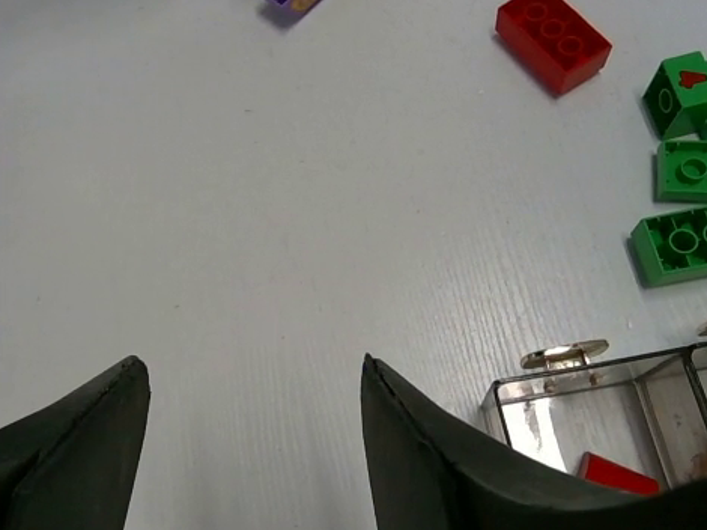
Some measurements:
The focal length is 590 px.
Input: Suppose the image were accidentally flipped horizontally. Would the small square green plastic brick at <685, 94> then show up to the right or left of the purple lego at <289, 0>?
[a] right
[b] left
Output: b
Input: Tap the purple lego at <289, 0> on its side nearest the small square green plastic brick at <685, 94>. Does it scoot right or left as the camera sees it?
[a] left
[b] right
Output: a
